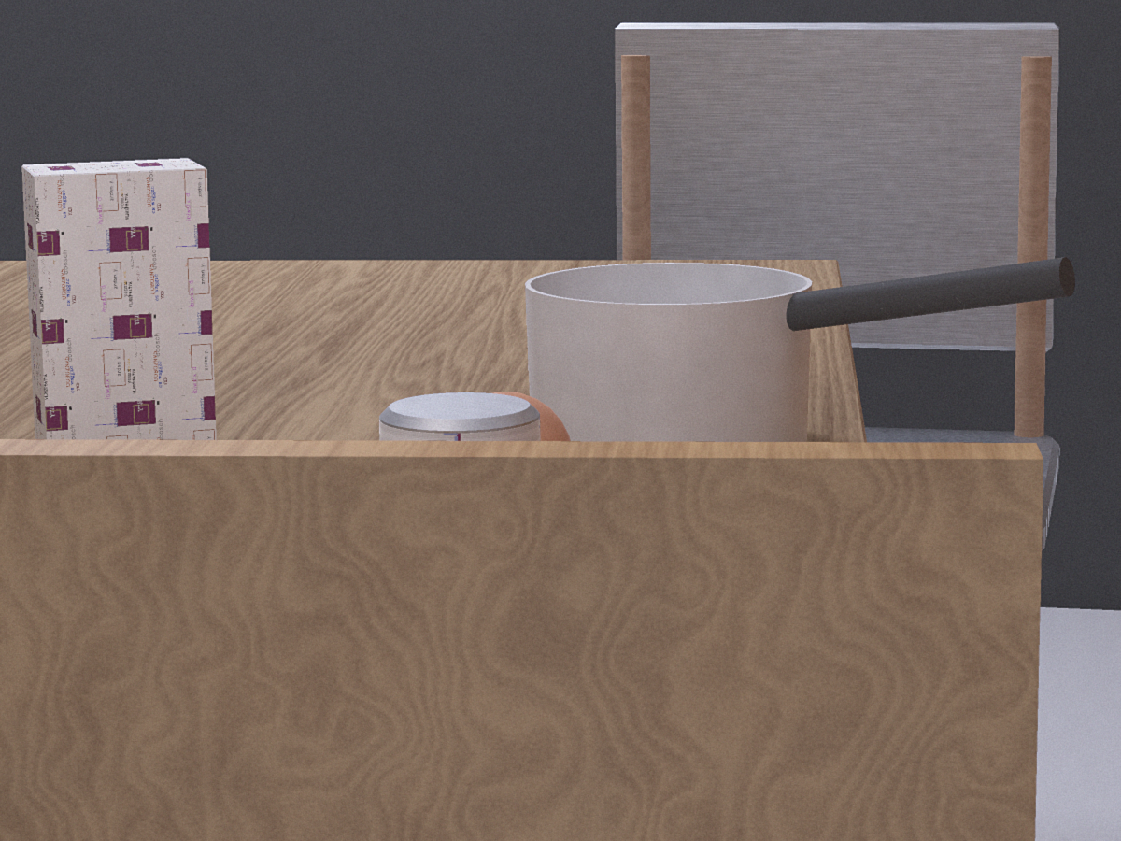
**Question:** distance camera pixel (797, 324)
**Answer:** about 1.6 m

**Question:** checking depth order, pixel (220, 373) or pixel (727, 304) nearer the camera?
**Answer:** pixel (727, 304)

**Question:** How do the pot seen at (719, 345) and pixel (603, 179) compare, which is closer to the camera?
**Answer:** the pot seen at (719, 345)

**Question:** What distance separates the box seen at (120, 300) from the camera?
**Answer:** about 1.6 m

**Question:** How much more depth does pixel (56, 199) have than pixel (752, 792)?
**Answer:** about 0.9 m

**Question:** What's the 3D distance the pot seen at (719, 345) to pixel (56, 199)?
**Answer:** about 0.4 m

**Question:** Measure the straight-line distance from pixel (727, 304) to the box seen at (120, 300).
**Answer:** about 0.3 m

